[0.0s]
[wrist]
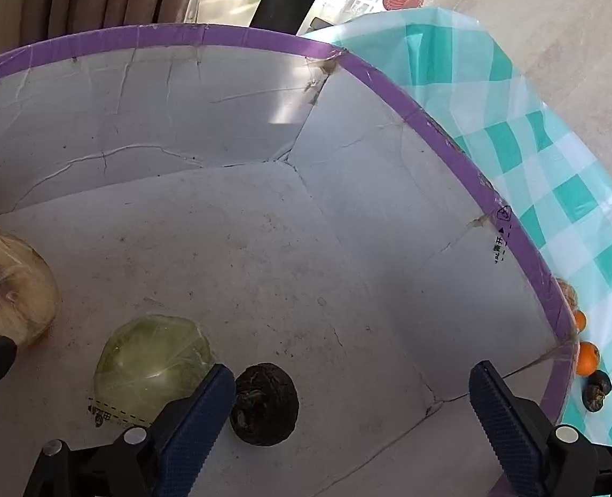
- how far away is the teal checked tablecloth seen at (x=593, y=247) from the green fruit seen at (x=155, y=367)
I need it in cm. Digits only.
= 50.4
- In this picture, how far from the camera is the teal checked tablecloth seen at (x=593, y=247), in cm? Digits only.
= 32.7
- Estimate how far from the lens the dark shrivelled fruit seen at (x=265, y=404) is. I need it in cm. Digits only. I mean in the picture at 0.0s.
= 13.4
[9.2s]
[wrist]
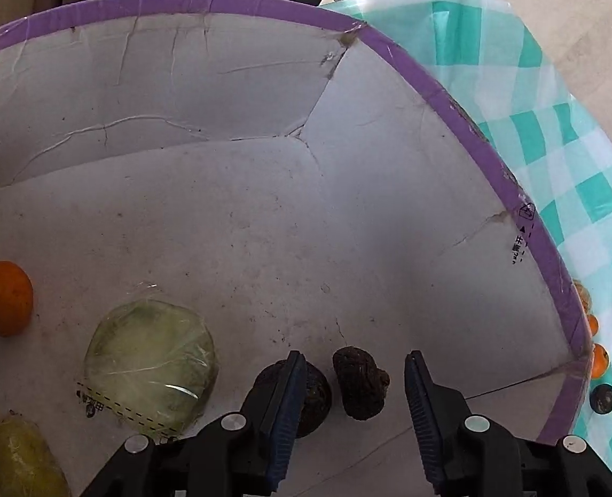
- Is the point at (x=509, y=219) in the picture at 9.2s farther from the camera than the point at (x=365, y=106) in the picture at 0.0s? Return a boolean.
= false
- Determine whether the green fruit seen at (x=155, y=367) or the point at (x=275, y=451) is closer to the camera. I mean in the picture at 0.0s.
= green fruit seen at (x=155, y=367)
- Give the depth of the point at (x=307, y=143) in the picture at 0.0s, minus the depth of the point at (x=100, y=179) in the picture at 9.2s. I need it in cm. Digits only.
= 7.5
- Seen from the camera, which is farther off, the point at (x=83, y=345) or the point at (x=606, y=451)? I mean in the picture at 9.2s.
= point at (x=606, y=451)
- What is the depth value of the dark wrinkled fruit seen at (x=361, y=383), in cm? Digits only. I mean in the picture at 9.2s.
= 14.9
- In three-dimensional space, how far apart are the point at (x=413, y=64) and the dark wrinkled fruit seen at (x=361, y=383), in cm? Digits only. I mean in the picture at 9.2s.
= 18.7
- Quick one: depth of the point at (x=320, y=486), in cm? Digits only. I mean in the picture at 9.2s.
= 14.3
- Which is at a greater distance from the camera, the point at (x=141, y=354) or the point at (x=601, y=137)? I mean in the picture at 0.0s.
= point at (x=601, y=137)
